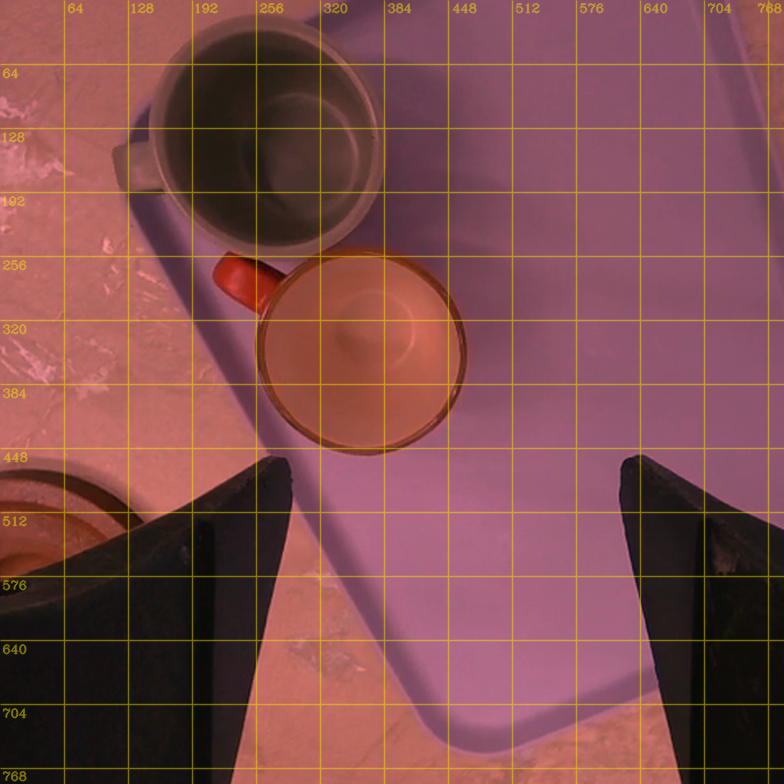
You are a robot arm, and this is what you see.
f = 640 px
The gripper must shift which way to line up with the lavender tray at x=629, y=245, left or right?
Right, no doubt.
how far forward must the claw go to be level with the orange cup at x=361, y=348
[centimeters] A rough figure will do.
9 cm more.
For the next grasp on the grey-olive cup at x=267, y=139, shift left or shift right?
For the grey-olive cup at x=267, y=139, it's left.
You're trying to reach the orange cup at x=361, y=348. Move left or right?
Pretty sure it's left.
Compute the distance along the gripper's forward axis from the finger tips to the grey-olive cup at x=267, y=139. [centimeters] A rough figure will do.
Roughly 13 cm ahead of the tips.
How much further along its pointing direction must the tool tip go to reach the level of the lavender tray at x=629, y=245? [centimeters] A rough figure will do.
Close to 12 cm.
